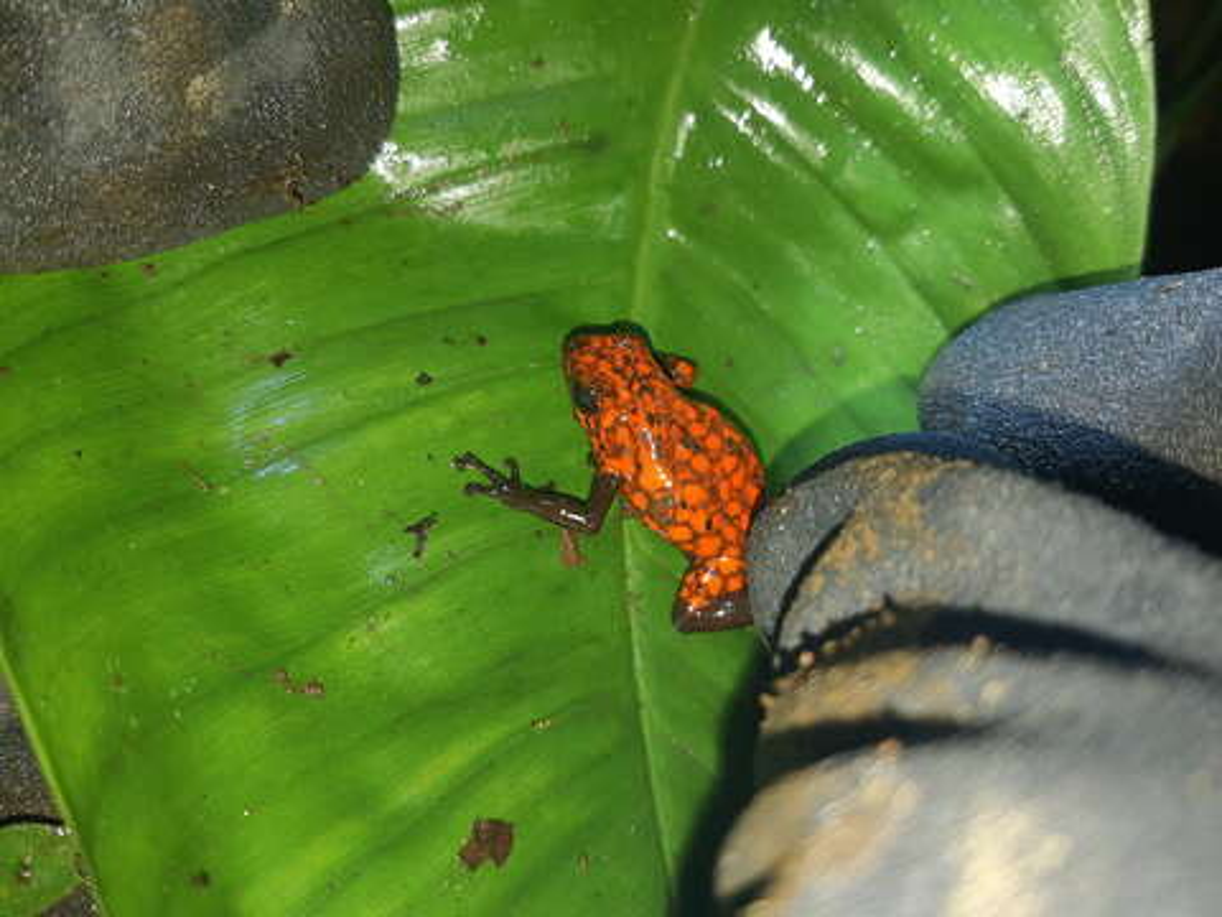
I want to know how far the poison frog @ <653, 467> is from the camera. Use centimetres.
19.1 centimetres
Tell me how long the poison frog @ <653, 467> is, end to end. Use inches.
1.3 inches
